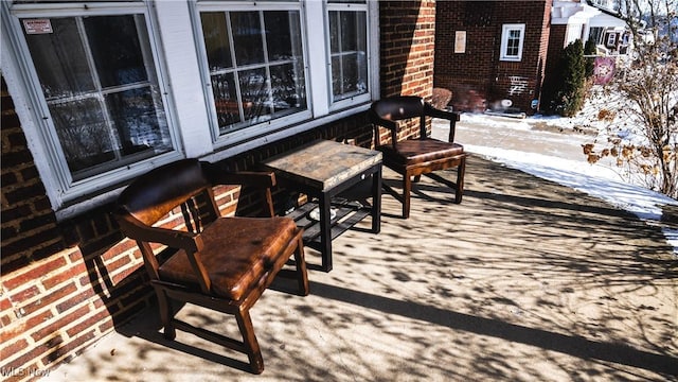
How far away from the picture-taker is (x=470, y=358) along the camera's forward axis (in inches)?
80.3

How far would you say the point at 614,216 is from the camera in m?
3.51

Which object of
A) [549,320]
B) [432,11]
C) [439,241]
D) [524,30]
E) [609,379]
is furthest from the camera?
[524,30]

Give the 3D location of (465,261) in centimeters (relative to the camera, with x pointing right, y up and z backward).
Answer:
(95, -53, -287)

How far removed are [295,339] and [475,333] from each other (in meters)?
1.03

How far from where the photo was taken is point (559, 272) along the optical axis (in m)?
2.72

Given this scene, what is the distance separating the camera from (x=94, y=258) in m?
2.11

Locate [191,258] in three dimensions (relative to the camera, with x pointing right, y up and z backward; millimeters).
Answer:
(-669, -305, -1736)

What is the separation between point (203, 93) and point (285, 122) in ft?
2.75

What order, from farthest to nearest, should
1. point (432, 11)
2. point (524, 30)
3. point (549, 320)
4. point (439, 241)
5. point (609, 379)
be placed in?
point (524, 30) → point (432, 11) → point (439, 241) → point (549, 320) → point (609, 379)

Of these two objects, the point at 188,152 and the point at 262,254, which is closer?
the point at 262,254

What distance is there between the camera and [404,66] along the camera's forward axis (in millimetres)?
4477

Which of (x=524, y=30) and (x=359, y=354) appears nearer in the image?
(x=359, y=354)

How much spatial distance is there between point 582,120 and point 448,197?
1116cm

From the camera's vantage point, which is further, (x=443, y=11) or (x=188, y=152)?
(x=443, y=11)

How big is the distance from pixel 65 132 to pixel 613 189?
503 cm

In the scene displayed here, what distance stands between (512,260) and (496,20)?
1183 centimetres

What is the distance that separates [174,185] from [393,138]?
1999mm

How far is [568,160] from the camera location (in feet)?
26.0

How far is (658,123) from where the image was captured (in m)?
5.02

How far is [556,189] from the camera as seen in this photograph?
4172 mm

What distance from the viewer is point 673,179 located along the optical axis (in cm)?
523

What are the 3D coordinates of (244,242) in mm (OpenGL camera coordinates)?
(-531, -288, -2146)
